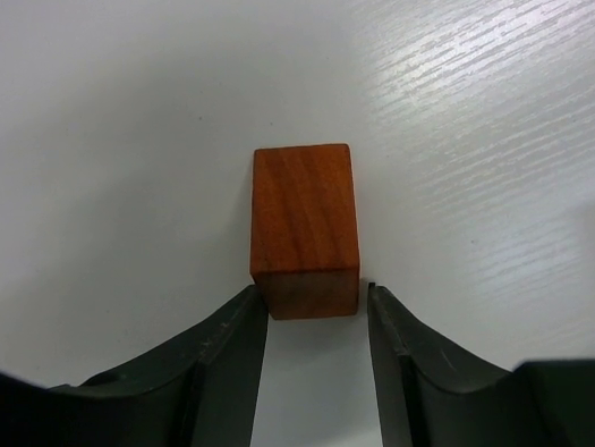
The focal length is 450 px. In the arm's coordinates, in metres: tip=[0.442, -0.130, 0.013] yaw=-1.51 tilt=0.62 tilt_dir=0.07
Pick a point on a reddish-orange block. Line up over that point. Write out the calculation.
Reddish-orange block: at (304, 237)
Spot straight below the gripper: (315, 296)
Gap right in the picture: about -0.001 m
Gap up in the picture: about 0.025 m
Picture right, in the arm's axes = (cos(yaw), sin(yaw)) = (cos(-1.51), sin(-1.51)) = (0.061, -0.998)
Picture up, in the arm's axes = (-sin(yaw), cos(yaw)) = (0.998, 0.061)
Move = gap right * picture right + gap up * picture up = -0.001 * (0.061, -0.998) + 0.025 * (0.998, 0.061) = (0.025, 0.003) m
Target = tip + move = (0.442, -0.130) + (0.025, 0.003) = (0.467, -0.127) m
Length of the move = sqrt(0.025^2 + 0.003^2) = 0.025 m
Lined up before the move (within 0.02 m)? 0.025 >= 0.02, so no
